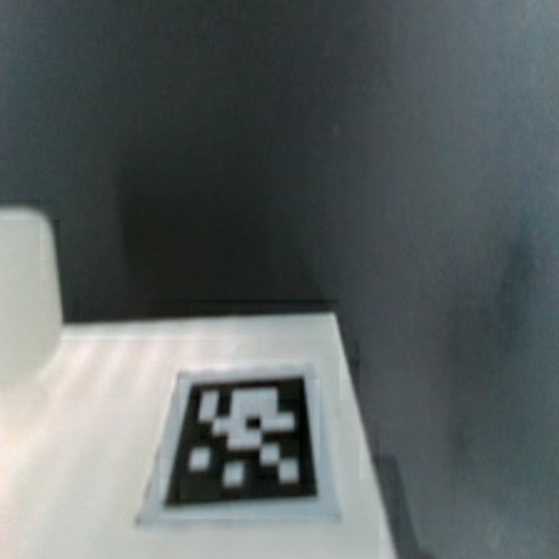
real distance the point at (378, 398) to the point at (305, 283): 1 inch
